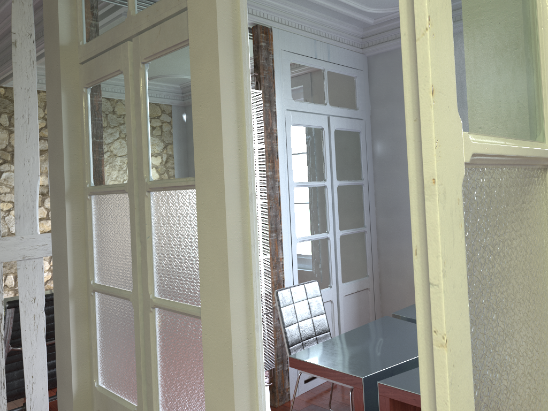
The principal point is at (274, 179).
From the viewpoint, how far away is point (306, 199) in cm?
378

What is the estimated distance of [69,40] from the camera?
214 centimetres

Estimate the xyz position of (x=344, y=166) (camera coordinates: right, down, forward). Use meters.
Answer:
(0.62, -0.11, 4.16)

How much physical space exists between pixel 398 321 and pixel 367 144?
1810 mm

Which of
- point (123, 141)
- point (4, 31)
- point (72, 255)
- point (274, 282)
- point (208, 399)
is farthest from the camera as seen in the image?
point (4, 31)

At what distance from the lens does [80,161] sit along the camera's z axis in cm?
215

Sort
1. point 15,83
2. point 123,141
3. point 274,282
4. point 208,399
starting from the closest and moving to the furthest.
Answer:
point 208,399 → point 123,141 → point 15,83 → point 274,282

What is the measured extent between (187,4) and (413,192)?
1.30 meters

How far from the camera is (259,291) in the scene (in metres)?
1.39

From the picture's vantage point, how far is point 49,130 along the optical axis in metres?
2.21

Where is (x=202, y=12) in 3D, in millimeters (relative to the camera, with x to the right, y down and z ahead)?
(-207, -483, 1374)

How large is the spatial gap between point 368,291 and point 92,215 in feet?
9.53

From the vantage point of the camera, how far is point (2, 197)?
489 centimetres

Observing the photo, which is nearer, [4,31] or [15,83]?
[15,83]

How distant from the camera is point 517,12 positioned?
707mm

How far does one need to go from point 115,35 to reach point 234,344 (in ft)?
4.30

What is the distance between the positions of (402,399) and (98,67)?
1956 millimetres

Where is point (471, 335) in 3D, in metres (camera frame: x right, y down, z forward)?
(0.22, 0.18, 0.53)

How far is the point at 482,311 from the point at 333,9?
356 cm

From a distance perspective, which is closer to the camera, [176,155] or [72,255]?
[176,155]

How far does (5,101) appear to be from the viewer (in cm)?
495

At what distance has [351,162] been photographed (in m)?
4.24

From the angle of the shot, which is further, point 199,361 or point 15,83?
point 15,83
